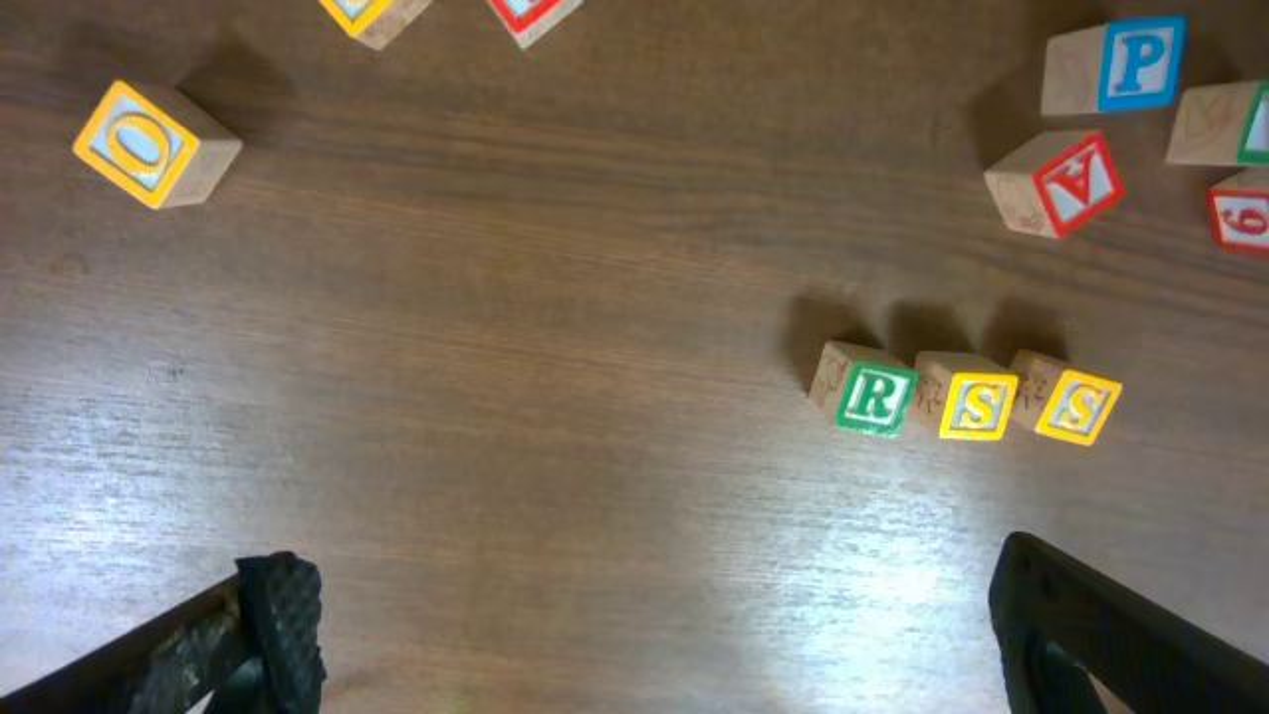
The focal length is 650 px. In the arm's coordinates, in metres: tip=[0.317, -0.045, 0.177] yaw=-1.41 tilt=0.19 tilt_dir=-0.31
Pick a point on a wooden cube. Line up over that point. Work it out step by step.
Wooden cube: pixel (151, 139)
Where the gripper would land: (594, 313)
Error right in the image ≈ -0.149 m
Error up in the image ≈ 0.068 m
Image right, in the arm's axes = (cos(yaw), sin(yaw)) = (cos(-1.41), sin(-1.41)) = (0.160, -0.987)
Image up, in the arm's axes = (-sin(yaw), cos(yaw)) = (0.987, 0.160)
Move = error right × image right + error up × image up = -0.149 × (0.160, -0.987) + 0.068 × (0.987, 0.160) = (0.043, 0.158) m
Goal = tip + move = (0.317, -0.045) + (0.043, 0.158) = (0.360, 0.113) m
Length of the move = √(0.043² + 0.158²) = 0.164 m
Already lined up (within 0.02 m)? 0.164 ≥ 0.02, so no
